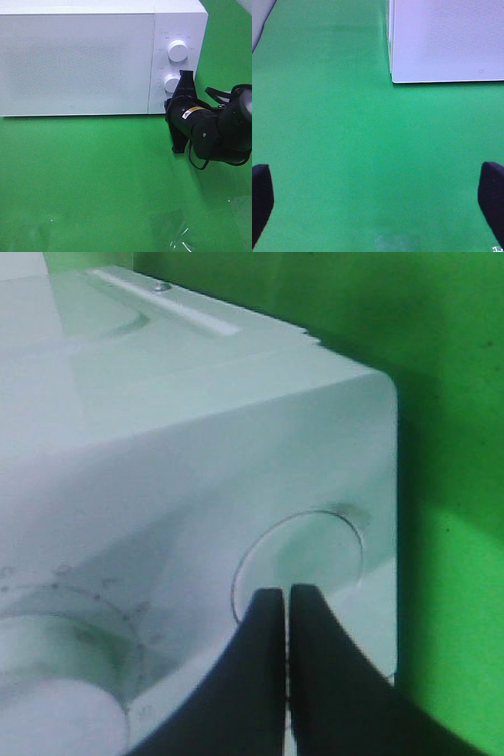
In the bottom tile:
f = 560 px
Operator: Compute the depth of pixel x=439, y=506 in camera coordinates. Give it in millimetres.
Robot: About 138 mm from the camera.
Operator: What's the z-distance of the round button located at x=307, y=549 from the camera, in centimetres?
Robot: Somewhere near 12.5 cm.
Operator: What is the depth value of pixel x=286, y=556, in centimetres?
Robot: Pixel x=286, y=556 sits about 12.3 cm away.
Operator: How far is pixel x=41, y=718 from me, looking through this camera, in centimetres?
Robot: It's about 9.8 cm away.
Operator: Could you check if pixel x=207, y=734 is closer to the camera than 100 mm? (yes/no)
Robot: Yes.
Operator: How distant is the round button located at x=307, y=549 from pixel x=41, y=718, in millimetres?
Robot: About 60 mm, straight-line.
